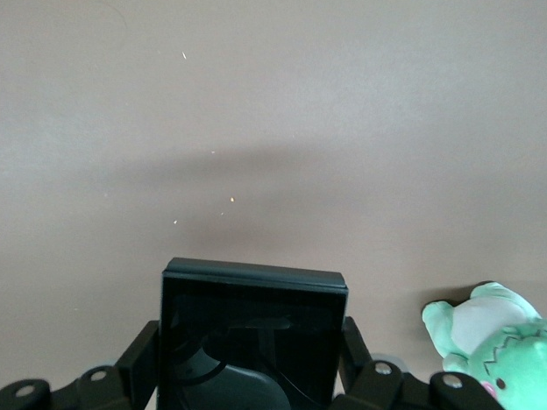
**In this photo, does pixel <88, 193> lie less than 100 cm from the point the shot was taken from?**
Yes.

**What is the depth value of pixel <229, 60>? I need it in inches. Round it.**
15

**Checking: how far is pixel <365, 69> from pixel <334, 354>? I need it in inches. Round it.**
13

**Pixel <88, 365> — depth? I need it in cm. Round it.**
50

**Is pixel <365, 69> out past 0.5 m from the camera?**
No.

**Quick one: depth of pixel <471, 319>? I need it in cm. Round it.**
36

